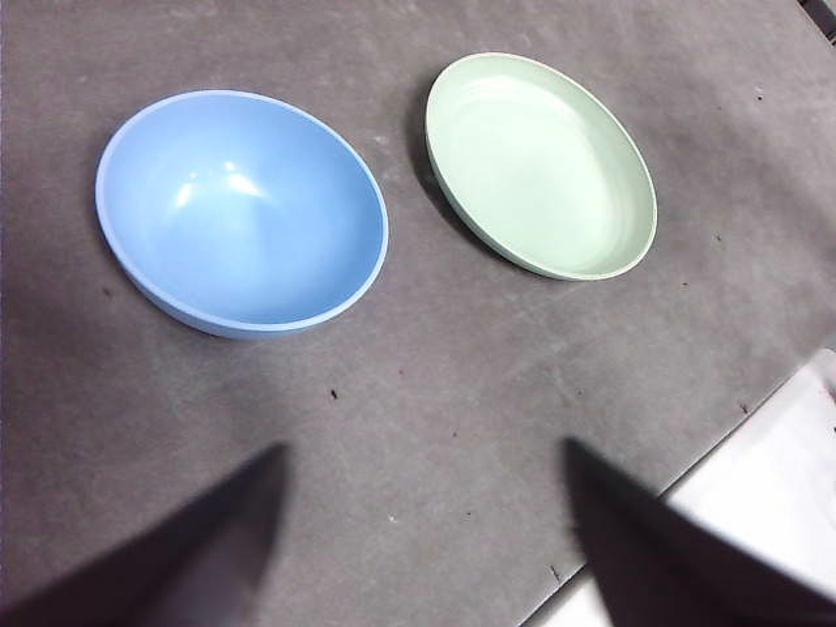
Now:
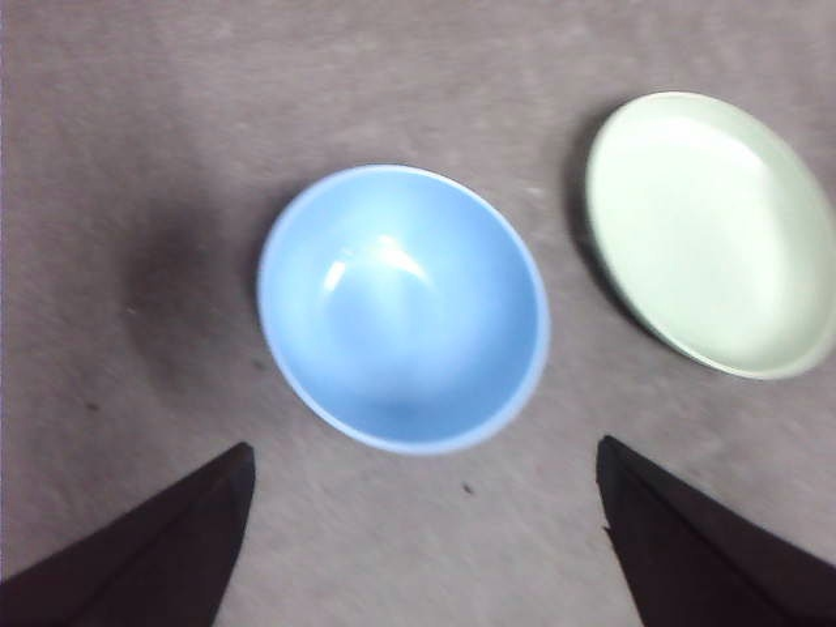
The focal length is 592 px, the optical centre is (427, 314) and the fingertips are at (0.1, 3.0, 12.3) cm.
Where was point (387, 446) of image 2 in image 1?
[237, 327]
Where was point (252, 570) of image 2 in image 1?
[110, 478]
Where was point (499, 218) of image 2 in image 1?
[340, 140]
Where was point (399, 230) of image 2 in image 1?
[243, 156]
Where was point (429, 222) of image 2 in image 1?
[273, 147]
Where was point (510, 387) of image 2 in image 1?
[360, 283]
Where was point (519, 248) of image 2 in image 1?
[360, 165]
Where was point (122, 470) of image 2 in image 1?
out of view
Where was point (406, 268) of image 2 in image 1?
[254, 193]
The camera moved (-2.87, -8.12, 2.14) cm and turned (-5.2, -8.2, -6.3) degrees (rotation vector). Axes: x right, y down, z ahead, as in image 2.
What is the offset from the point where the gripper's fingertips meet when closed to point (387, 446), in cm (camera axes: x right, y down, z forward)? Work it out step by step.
Match in image 1: (237, 327)
Lens distortion: small
With the camera's turn undone = (237, 327) rotated by (5.2, 8.2, 6.3) degrees = (329, 258)
Parallax in y = 258 − 446 = -188 px
Pixels from centre = 258 − 314 = -56 px
Depth = (focal length × move down − pixels from centre × move ahead) / parallax = (592 × (-8.12) − (-56) × 2.14) / (-188) = (-4807.04 − (-119.84)) / (-188) = -4687.2 / (-188) = 24.9 cm
Right of the camera = (x − centre x) × depth / focal length = (387 − 427) × 24.9 / 592 = -1.7 cm
Down from the camera = (y − centre y) × depth / focal length = (446 − 314) × 24.9 / 592 = 5.6 cm
From the fingertips = (right, down, depth) − fingertips = (-1.7, 5.6, 24.9) − (0.1, 3.0, 12.3) = (-1.8, 2.6, 12.6) cm
If I closed now, would that point be between the fingertips? no
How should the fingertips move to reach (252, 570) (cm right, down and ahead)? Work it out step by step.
Match in image 1: (110, 478)
Lens distortion: small
With the camera's turn undone = (110, 478) rotated by (5.2, 8.2, 6.3) degrees = (205, 385)
Parallax in y = 385 − 570 = -185 px
Pixels from centre = 385 − 314 = 71 px
Depth = (focal length × move down − pixels from centre × move ahead) / parallax = (592 × (-8.12) − 71 × 2.14) / (-185) = (-4807.04 − 151.94) / (-185) = -4958.98 / (-185) = 26.8 cm
Right of the camera = (x − centre x) × depth / focal length = (252 − 427) × 26.8 / 592 = -7.9 cm
Down from the camera = (y − centre y) × depth / focal length = (570 − 314) × 26.8 / 592 = 11.6 cm
From the fingertips = (right, down, depth) − fingertips = (-7.9, 11.6, 26.8) − (0.1, 3.0, 12.3) = (-8.0, 8.6, 14.5) cm
If I closed now, would that point be between the fingertips? no
